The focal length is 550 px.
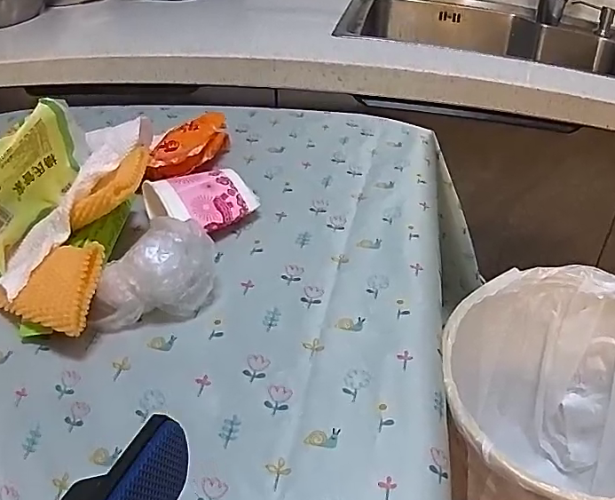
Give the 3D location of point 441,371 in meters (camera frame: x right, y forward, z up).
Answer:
(0.090, 0.362, -0.083)

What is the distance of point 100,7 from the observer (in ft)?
3.082

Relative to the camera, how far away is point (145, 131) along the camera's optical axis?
1.701 ft

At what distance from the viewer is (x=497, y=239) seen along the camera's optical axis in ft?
2.588

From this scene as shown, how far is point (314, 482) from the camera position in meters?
0.293

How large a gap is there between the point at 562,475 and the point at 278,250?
1.254 feet

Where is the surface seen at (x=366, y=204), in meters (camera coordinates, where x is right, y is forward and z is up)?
(0.055, 0.513, 0.042)

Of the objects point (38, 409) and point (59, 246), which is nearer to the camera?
point (38, 409)

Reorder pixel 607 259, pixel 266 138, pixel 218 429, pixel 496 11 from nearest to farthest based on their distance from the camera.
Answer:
pixel 218 429, pixel 266 138, pixel 607 259, pixel 496 11

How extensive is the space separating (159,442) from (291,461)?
0.219 meters

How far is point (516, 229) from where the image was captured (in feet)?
2.527

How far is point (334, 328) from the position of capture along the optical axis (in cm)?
38.8

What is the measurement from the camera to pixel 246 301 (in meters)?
0.411

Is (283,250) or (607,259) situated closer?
(283,250)

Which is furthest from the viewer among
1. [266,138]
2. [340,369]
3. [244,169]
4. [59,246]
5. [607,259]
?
[607,259]

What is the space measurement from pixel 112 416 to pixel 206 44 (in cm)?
53.7

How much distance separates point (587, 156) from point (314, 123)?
37.2 centimetres

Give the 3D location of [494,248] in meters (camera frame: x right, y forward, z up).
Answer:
(0.281, 0.797, 0.003)

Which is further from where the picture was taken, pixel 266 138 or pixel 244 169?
pixel 266 138

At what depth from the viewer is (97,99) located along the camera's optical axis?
73.4cm

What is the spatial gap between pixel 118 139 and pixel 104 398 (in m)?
0.273

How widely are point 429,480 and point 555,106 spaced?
1.717 feet

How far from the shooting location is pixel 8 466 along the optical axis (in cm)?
29.4
